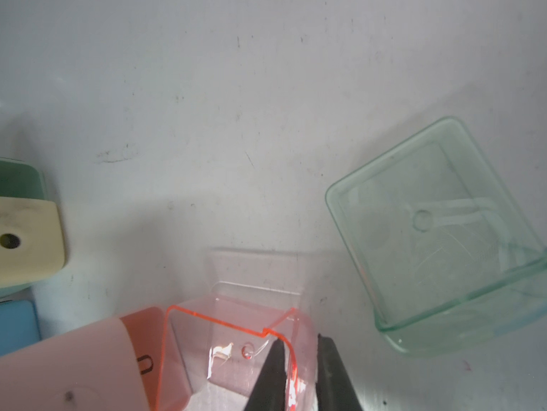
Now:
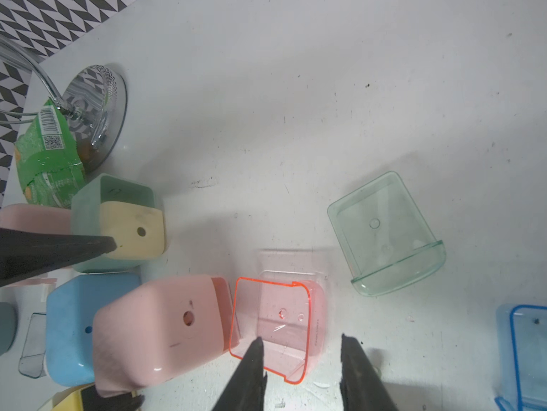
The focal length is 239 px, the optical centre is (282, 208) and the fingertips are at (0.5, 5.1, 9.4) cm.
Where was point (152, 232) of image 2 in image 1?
[34, 239]
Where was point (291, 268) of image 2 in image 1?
[264, 285]
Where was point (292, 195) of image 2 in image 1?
[258, 170]
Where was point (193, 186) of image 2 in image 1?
[100, 161]
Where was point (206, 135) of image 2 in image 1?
[112, 75]
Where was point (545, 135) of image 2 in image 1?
out of view
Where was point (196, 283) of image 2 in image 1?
[96, 342]
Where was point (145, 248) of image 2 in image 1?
[21, 267]
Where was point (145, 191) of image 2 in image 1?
[24, 171]
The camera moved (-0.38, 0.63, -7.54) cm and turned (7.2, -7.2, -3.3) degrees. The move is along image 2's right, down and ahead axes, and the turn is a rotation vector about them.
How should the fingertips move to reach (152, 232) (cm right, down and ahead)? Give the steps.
Match in image 1: (34, 239)
Lens distortion: small
Without the rotation = (34, 239) rotated by (-7.2, 7.2, 3.3) degrees = (84, 253)
Disparity in x = 84 - 152 = -68 px
Pixels from centre = 84 - 282 = -198 px
Depth = (focal length * move right - pixels from centre * move ahead) / disparity = (239 * (-0.38) - (-198) * (-7.54)) / (-68) = (-90.82 - 1492.92) / (-68) = -1583.74 / (-68) = 23.3 cm
Right of the camera ≈ -12.8 cm
Down from the camera ≈ 2.2 cm
Offset = (right, down, depth) - fingertips = (-12.8, 2.2, 23.3) - (0.5, 5.1, 9.4) = (-13.3, -2.9, 13.9) cm
Between the fingers? no
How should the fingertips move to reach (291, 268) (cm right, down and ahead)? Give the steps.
Match in image 1: (264, 285)
Lens distortion: small
Without the rotation = (264, 285) rotated by (-7.2, 7.2, 3.3) degrees = (288, 319)
Disparity in y = 319 - 268 = 51 px
Pixels from centre = 319 - 208 = 111 px
Depth = (focal length * move down - pixels from centre * move ahead) / disparity = (239 * 0.63 - 111 * (-7.54)) / 51 = (150.57 - (-836.94)) / 51 = 987.51 / 51 = 19.4 cm
Right of the camera ≈ 0.7 cm
Down from the camera ≈ 4.5 cm
Offset = (right, down, depth) - fingertips = (0.7, 4.5, 19.4) - (0.5, 5.1, 9.4) = (0.2, -0.6, 10.0) cm
Between the fingers? no
